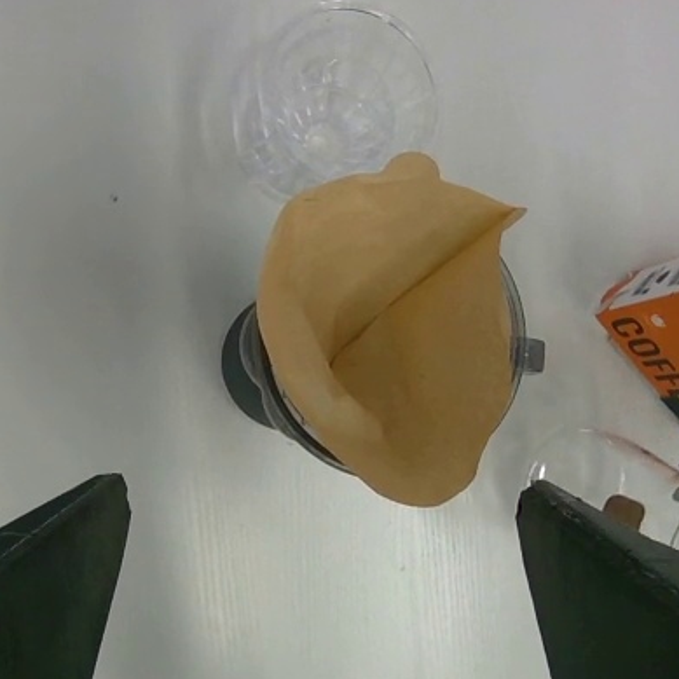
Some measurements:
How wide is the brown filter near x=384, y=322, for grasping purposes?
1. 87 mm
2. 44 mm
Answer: 1
